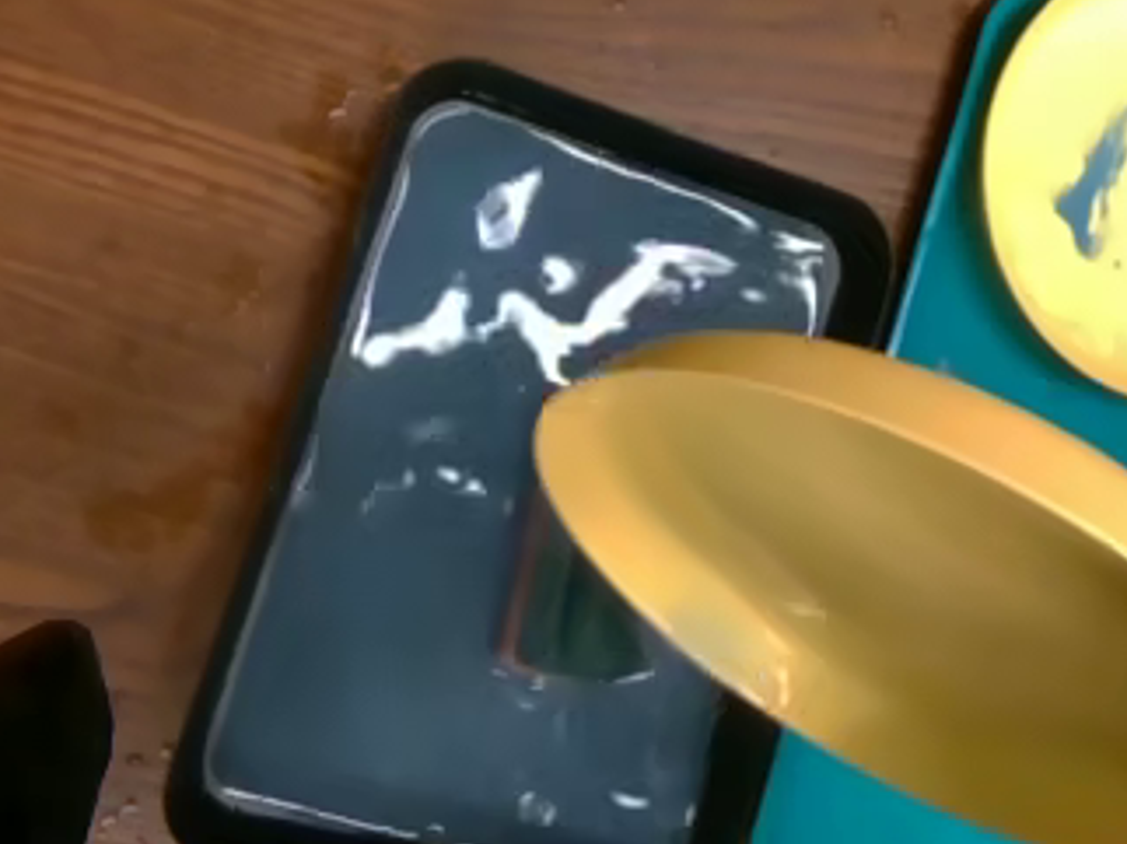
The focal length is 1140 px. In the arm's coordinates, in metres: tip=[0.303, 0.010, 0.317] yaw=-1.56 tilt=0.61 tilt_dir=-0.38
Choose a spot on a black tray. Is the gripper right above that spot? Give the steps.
Black tray: at (411, 523)
Going straight down, the gripper lands at: (421, 464)
Error right in the image ≈ -0.003 m
Error up in the image ≈ -0.020 m
Image right, in the arm's axes = (cos(yaw), sin(yaw)) = (cos(-1.56), sin(-1.56)) = (0.011, -1.000)
Image up, in the arm's axes = (-sin(yaw), cos(yaw)) = (1.000, 0.011)
Move = error right * image right + error up * image up = -0.003 * (0.011, -1.000) + (-0.020) * (1.000, 0.011) = (-0.020, 0.003) m
Goal = tip + move = (0.303, 0.010) + (-0.020, 0.003) = (0.283, 0.013) m
Length of the move = sqrt((-0.020)^2 + 0.003^2) = 0.02022 m
Lined up (within 0.02 m)? 0.02022 >= 0.02, so no
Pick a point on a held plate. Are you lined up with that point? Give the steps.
Held plate: at (939, 597)
Going straight down, the gripper lands at: (421, 464)
Error right in the image ≈ 0.111 m
Error up in the image ≈ -0.021 m
Image right, in the arm's axes = (cos(yaw), sin(yaw)) = (cos(-1.56), sin(-1.56)) = (0.011, -1.000)
Image up, in the arm's axes = (-sin(yaw), cos(yaw)) = (1.000, 0.011)
Move = error right * image right + error up * image up = 0.111 * (0.011, -1.000) + (-0.021) * (1.000, 0.011) = (-0.020, -0.111) m
Goal = tip + move = (0.303, 0.010) + (-0.020, -0.111) = (0.283, -0.101) m
Length of the move = sqrt((-0.020)^2 + (-0.111)^2) = 0.113 m
Lined up (within 0.02 m)? 0.113 >= 0.02, so no
